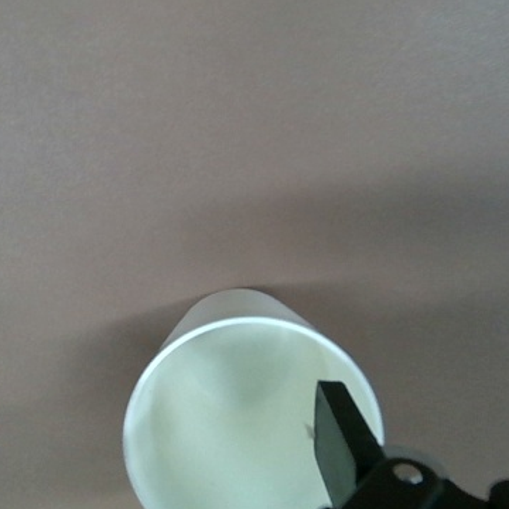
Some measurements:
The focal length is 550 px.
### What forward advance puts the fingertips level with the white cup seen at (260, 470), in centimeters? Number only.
3.5

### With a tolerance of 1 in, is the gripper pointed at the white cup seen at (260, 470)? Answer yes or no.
no

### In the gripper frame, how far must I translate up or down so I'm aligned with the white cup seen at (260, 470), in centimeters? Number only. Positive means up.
-4.0

